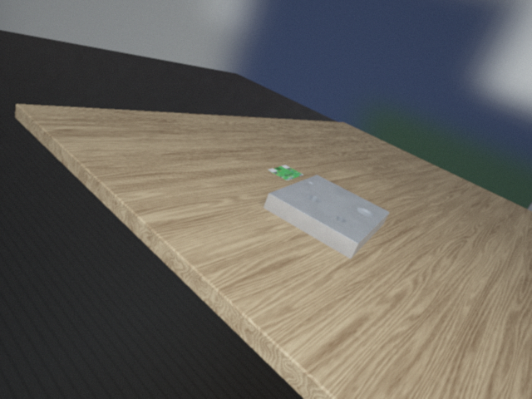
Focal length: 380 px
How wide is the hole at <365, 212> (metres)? 0.03
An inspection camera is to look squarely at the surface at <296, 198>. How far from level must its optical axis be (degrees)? 90
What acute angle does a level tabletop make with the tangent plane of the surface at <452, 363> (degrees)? 0
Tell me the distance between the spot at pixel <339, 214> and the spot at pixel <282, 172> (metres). 0.23
